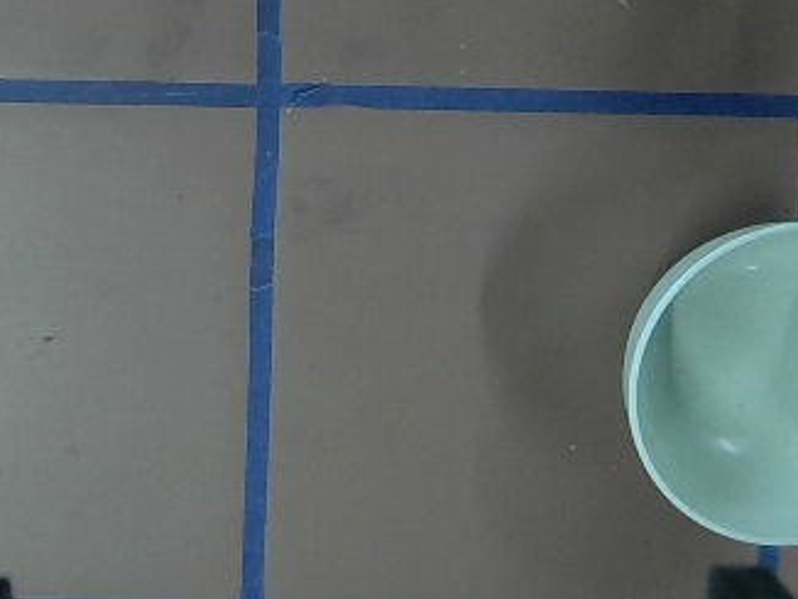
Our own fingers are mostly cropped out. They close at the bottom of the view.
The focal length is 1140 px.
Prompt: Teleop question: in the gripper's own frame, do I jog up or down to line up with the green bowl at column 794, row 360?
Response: For pointing at the green bowl at column 794, row 360, the required vertical shift in gripper coordinates is down.

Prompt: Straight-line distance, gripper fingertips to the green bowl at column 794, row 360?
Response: Measured at the fingertips, my distance to the green bowl at column 794, row 360 is 15.9 inches.

